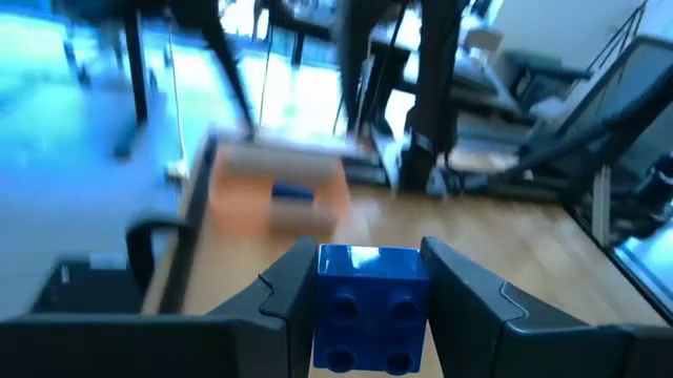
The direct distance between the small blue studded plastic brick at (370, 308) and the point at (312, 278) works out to 0.02 m.
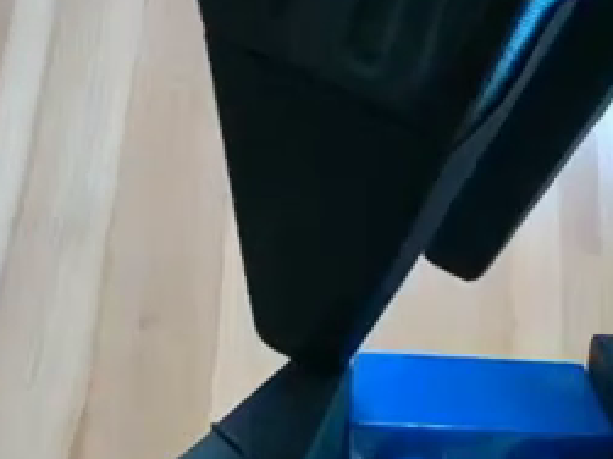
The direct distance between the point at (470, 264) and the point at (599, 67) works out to 0.04 m.
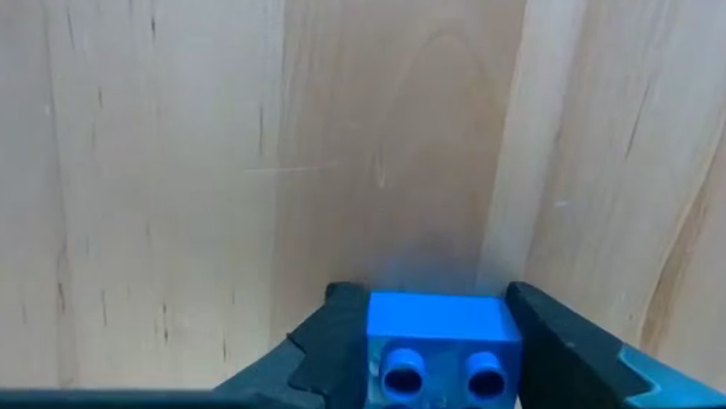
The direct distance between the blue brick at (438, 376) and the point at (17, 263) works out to 0.09 m.
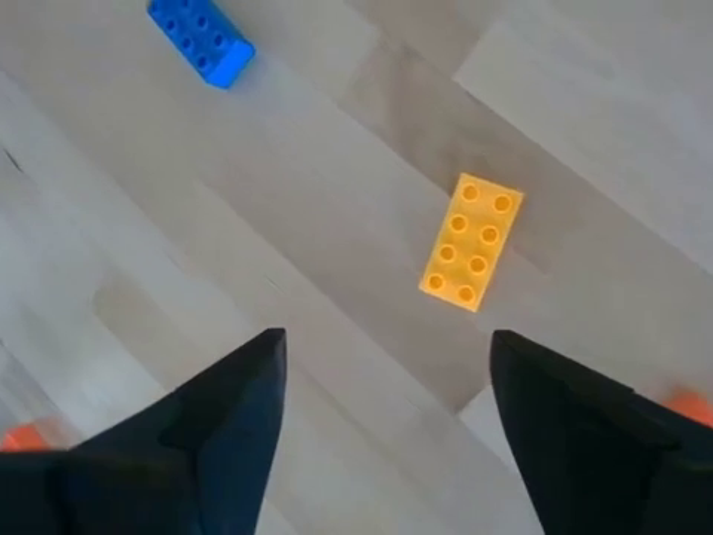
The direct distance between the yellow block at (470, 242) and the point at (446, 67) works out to 0.10 m.
